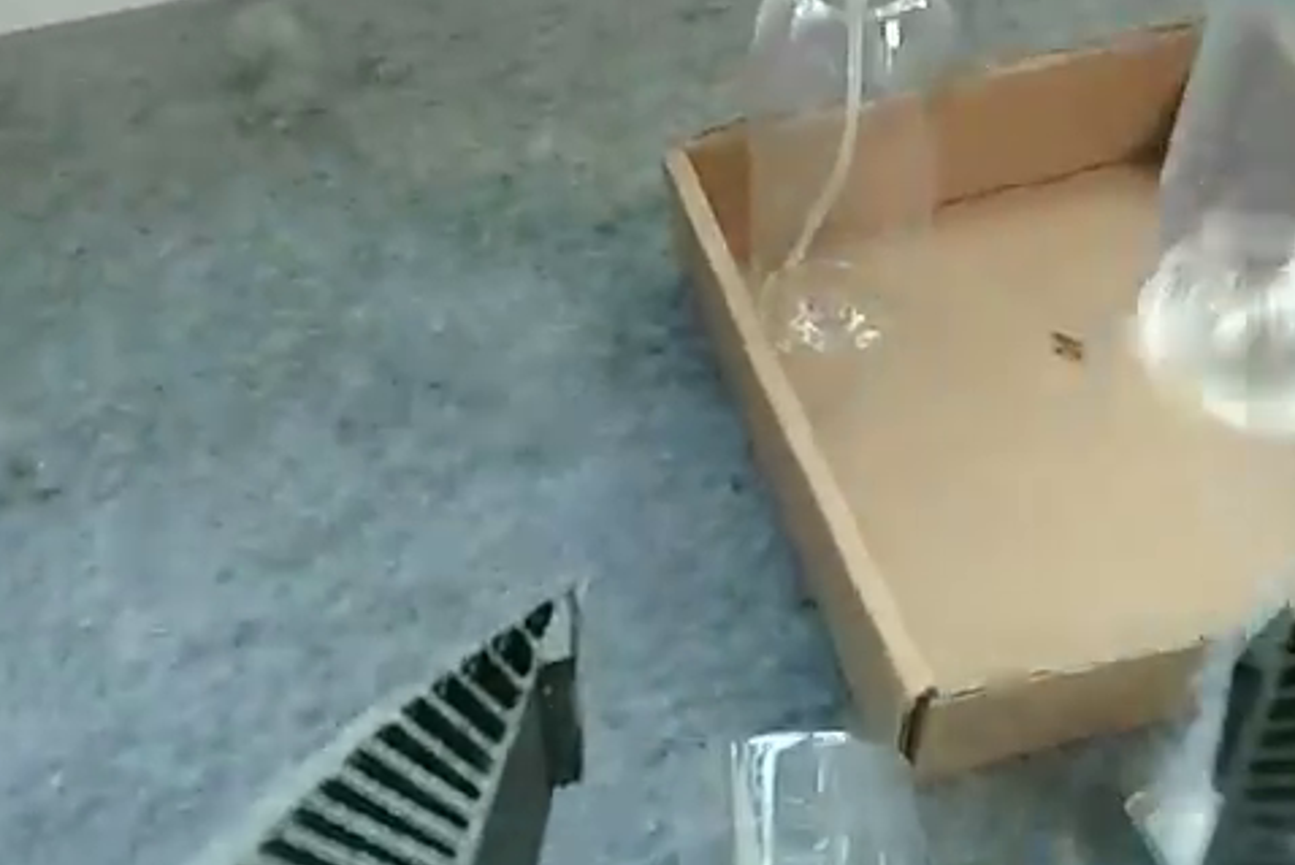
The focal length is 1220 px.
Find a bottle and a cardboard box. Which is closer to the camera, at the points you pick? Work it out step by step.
Bottle: pixel (852, 31), depth: about 22.8 cm
Cardboard box: pixel (1028, 538), depth: about 26.3 cm
Depths: 22.8 < 26.3
Closer to the camera: bottle
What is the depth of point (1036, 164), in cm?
32.2
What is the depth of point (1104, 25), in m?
0.372
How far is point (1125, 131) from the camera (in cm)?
32.2
